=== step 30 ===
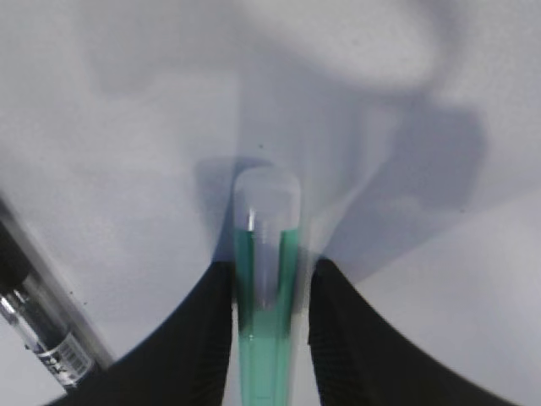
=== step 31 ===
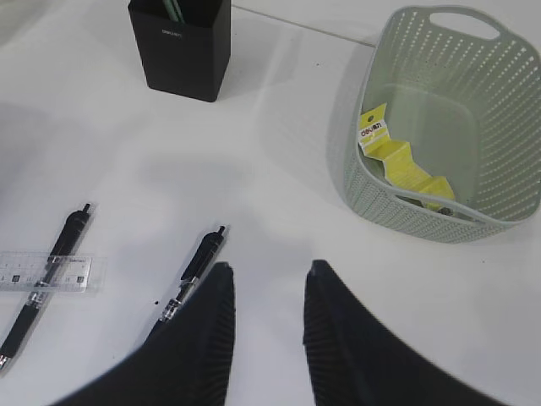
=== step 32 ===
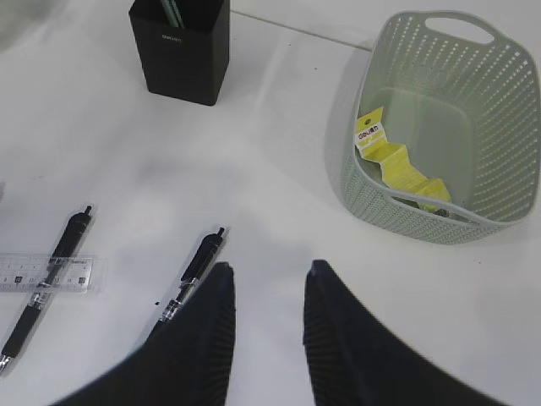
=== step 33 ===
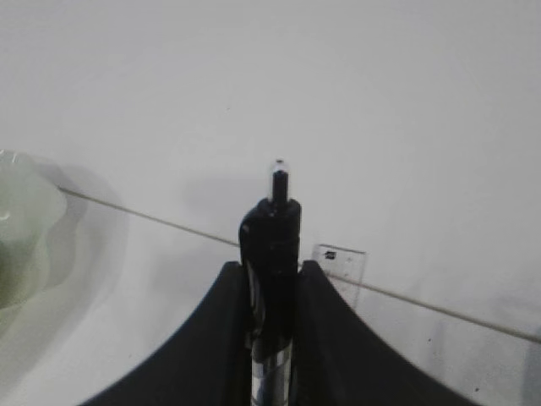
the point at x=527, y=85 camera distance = 19.9in.
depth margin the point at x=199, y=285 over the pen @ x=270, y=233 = 10.4in.
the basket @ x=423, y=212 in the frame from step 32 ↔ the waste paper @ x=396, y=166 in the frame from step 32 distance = 4.0in.
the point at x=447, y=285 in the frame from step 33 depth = 14.2in.
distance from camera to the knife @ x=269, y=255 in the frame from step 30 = 3.9in.
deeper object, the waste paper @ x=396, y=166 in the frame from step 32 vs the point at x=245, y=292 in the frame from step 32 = The waste paper @ x=396, y=166 in the frame from step 32.
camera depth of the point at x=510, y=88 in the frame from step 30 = 3.5in.
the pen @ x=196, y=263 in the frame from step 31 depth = 13.9in.
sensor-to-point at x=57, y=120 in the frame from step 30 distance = 3.7in.
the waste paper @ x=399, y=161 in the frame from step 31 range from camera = 16.3in.
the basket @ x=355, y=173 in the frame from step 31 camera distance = 13.4in.
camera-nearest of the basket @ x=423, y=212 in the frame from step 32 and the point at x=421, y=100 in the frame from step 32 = The basket @ x=423, y=212 in the frame from step 32.
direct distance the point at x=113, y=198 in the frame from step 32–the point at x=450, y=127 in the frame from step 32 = 14.1in.
